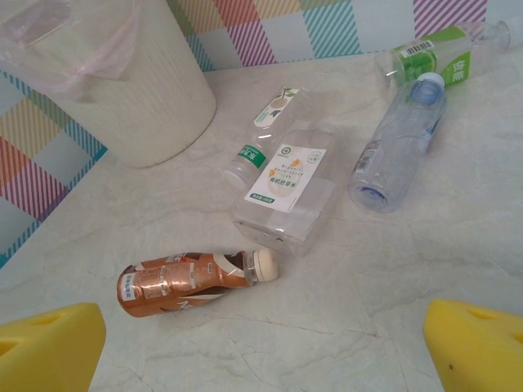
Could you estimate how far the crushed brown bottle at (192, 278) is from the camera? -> 316 millimetres
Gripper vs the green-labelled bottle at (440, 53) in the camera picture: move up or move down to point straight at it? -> up
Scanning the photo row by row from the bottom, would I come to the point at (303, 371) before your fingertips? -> yes
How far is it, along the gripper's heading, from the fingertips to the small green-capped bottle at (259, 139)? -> 338 millimetres
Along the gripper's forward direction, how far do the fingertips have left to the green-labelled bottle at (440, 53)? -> 337 millimetres
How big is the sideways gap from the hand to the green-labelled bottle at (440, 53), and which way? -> 209 millimetres right
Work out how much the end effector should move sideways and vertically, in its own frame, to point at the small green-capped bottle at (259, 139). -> 1 millimetre left, then 44 millimetres down
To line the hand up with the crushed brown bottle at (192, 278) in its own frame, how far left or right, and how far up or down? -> 67 millimetres left / 139 millimetres down
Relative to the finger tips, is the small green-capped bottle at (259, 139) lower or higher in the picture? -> higher
